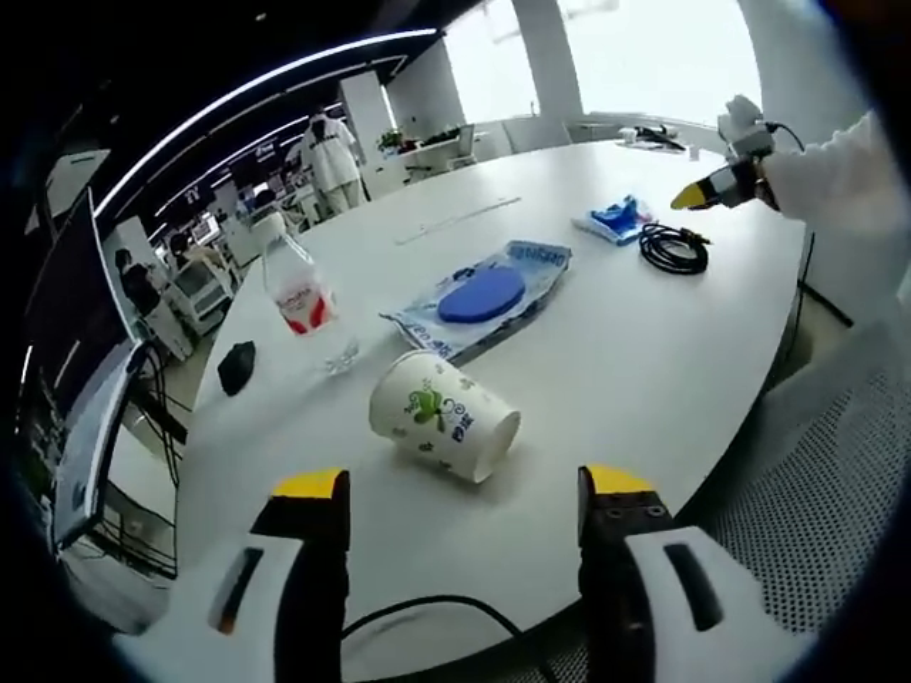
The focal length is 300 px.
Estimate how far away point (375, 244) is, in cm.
59.1
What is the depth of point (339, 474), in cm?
9.9
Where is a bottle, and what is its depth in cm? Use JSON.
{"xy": [292, 281], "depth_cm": 22.9}
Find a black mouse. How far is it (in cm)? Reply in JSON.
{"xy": [235, 369], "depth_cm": 32.7}
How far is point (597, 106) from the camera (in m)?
1.99
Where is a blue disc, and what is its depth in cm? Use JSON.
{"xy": [494, 290], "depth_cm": 32.8}
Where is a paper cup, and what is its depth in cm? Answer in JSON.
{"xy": [432, 409], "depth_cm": 17.4}
